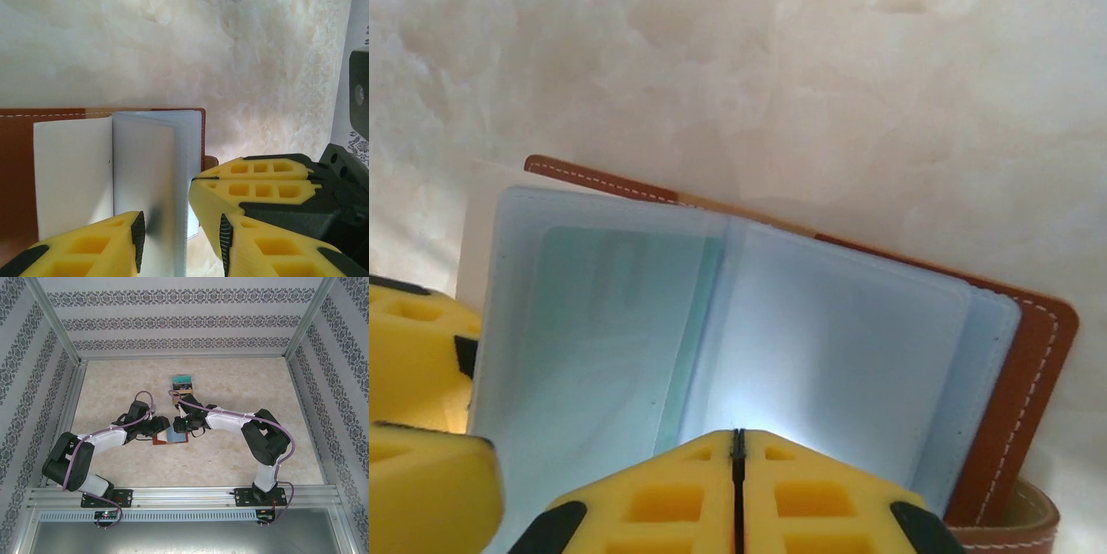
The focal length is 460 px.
The spot at pixel (x=894, y=326) from the card holder near (x=1021, y=347), distance, in cm? Roughly is fine. Answer: 3
Depth to the spot at pixel (x=747, y=360), please. (Unit: cm) Roughly is fine. Answer: 13
How far is it from the spot at pixel (x=722, y=328) over to the spot at pixel (x=747, y=360), in cm? Roughly is fine. Answer: 1
From the camera, how far is the card holder near (x=1021, y=347), in cm? Roughly is fine. Answer: 10
